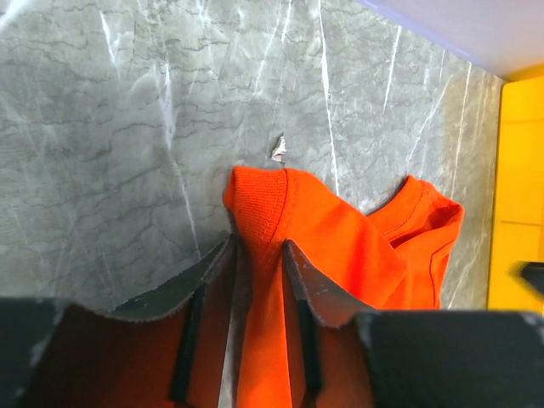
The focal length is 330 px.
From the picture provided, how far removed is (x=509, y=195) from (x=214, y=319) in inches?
17.67

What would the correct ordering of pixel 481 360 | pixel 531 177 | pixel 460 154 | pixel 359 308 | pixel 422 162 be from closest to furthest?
pixel 481 360, pixel 359 308, pixel 422 162, pixel 460 154, pixel 531 177

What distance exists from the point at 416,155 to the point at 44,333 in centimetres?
28.5

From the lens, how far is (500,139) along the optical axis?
0.416 meters

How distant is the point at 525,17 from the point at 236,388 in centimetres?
32.5

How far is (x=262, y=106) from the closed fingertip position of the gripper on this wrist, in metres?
0.067

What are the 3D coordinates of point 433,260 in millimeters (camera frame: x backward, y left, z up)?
(-268, -132, -44)

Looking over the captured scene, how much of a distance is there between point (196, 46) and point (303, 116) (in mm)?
68

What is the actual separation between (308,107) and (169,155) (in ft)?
0.283

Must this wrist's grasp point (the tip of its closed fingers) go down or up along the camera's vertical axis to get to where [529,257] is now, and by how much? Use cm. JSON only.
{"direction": "down", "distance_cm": 4.5}

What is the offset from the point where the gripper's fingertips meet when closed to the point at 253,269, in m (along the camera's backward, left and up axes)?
(-0.005, 0.002, -0.011)

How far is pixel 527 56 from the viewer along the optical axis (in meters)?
0.344

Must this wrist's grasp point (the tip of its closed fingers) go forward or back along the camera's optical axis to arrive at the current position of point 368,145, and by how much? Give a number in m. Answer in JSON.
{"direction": "forward", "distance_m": 0.075}

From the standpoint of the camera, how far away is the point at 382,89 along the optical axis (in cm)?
23.1

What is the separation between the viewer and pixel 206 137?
14.1 cm

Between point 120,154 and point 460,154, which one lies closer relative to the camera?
point 120,154

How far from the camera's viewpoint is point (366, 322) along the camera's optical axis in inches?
1.29

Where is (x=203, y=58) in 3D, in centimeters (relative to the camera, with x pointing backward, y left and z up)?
(-13.7, 2.8, 6.1)

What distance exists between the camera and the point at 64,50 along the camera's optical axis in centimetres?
10.5

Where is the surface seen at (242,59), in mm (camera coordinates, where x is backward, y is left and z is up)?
(-150, 13, 67)

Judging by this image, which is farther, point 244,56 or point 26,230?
point 244,56

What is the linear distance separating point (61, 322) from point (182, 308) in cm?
4.1

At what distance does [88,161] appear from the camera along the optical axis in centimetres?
11.2

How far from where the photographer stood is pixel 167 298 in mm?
80

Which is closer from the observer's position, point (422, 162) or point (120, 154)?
point (120, 154)

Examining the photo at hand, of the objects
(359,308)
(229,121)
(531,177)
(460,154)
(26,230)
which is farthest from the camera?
(531,177)

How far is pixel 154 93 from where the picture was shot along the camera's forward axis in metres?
0.125
